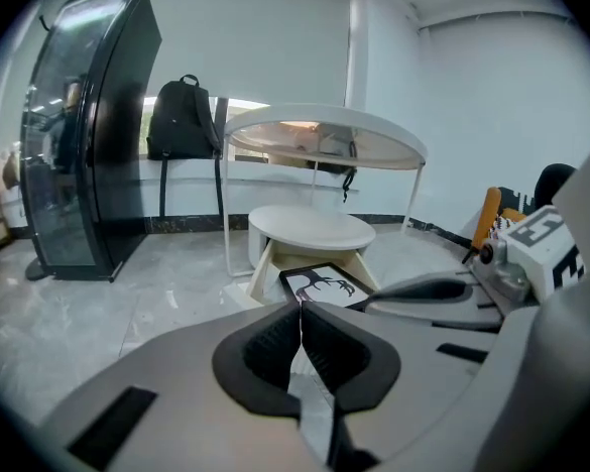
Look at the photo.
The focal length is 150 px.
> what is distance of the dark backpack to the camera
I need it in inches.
21.3
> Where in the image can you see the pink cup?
Not visible
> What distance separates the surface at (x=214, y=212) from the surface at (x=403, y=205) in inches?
72.0
